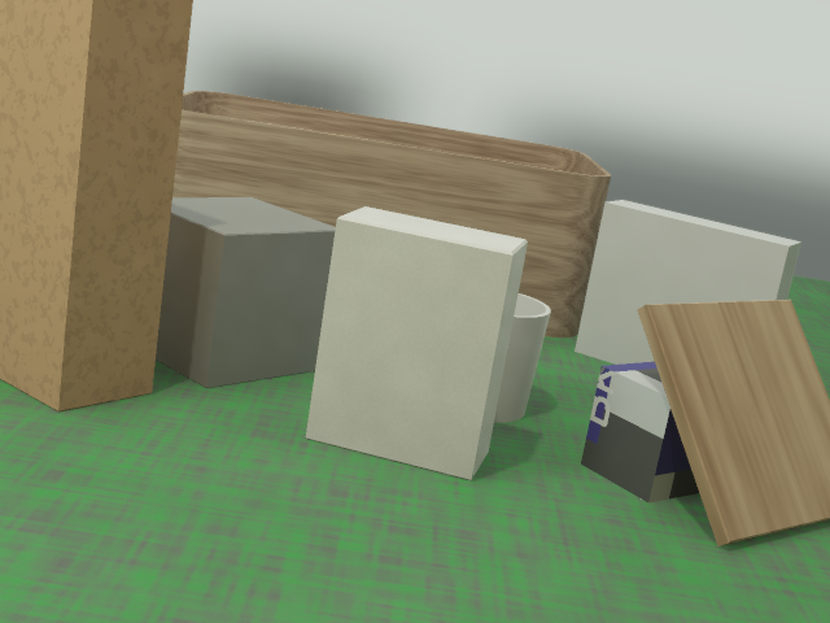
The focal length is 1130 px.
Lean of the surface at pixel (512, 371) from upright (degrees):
3°
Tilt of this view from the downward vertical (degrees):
75°
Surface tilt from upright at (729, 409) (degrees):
40°
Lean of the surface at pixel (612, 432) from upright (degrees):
0°
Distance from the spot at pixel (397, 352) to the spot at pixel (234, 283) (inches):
3 inches
